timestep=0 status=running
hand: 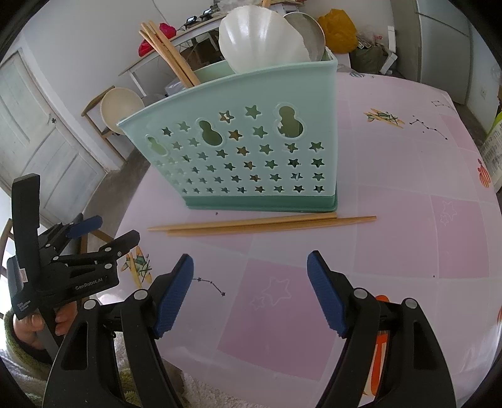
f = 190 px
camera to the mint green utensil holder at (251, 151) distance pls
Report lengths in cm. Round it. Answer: 14
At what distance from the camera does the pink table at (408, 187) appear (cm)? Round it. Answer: 16
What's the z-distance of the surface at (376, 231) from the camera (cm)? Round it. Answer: 15
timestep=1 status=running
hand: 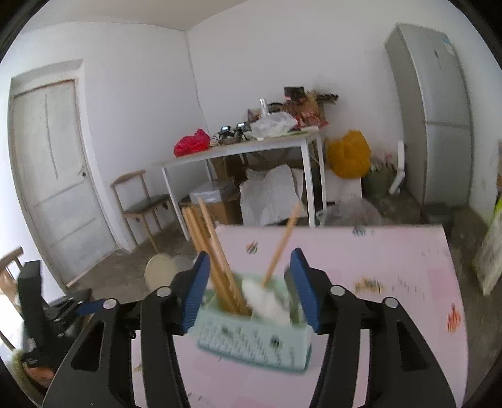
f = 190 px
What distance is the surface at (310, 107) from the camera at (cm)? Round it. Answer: 157
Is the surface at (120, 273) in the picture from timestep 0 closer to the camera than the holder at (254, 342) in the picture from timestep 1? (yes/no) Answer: No
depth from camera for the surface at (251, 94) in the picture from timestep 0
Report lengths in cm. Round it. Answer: 10
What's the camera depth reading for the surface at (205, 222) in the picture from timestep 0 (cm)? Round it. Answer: 23
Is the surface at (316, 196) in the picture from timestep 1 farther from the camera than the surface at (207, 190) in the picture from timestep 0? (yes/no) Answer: Yes
